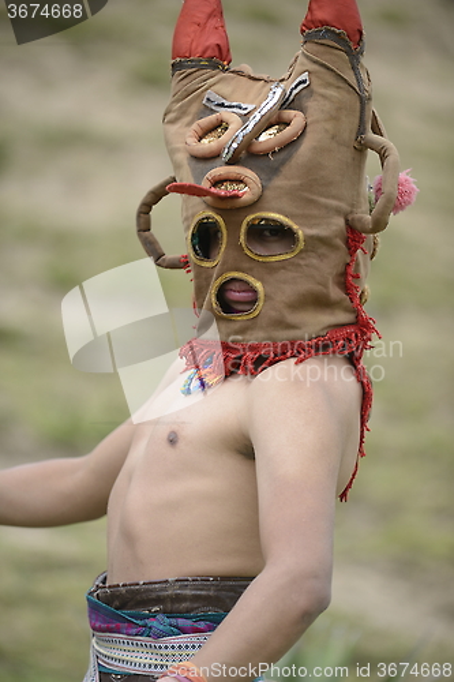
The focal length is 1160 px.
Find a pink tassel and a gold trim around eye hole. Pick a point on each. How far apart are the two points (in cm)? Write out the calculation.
Pink tassel: pixel (401, 191), depth ~ 177.8 cm
Gold trim around eye hole: pixel (277, 220), depth ~ 162.4 cm
Gap across the image ~ 20.5 cm
Depth gap = 177.8 - 162.4 = 15.4 cm
Total distance = sqrt(gap across the image**2 + depth gap**2) = sqrt(20.5**2 + 15.4**2) = 25.6 cm
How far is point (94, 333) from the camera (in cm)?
174.8
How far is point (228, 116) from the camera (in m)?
1.668
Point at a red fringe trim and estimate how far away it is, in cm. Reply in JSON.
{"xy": [278, 351], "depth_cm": 163.6}
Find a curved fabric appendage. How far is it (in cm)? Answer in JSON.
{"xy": [386, 187], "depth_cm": 161.5}
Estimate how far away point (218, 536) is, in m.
1.623
